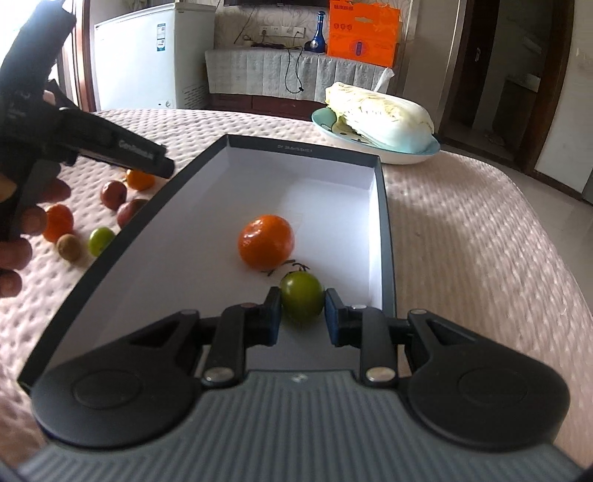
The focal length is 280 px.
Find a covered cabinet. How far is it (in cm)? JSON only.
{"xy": [274, 77], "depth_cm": 154.7}
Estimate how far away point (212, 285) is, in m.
0.180
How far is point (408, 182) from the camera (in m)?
0.326
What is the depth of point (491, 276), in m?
0.210
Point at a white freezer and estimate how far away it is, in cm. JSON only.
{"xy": [148, 55], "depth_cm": 134.5}
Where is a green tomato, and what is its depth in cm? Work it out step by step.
Pixel: (301, 296)
Endpoints: (286, 274), (315, 317)
Size in the image = sqrt((315 - 286)^2 + (317 - 274)^2) = 52 px
Real size ≈ 2.7 cm
Depth = focal length * real size / size in the image = 280 * 2.7 / 52 = 14.5 cm
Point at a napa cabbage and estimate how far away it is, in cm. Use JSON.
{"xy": [381, 115], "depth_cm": 34.6}
